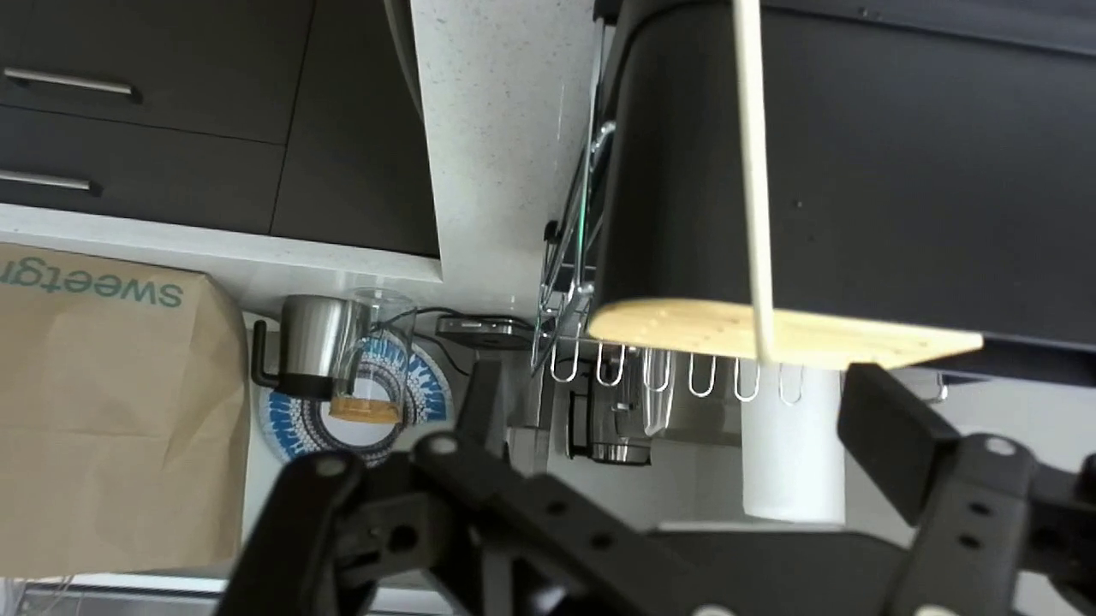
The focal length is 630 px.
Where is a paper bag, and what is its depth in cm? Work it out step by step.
Pixel: (119, 429)
Opposite edges: (123, 263), (123, 571)
Size in pixels = 571 − 263 = 308 px
True size ≈ 48.1 cm
Distance from the camera = focal length × true size ÷ size in pixels = 630 × 48.1 ÷ 308 = 98.4 cm
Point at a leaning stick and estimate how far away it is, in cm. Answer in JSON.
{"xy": [753, 171], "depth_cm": 14.2}
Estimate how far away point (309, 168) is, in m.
1.000
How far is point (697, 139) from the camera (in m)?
0.195
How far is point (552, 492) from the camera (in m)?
0.094
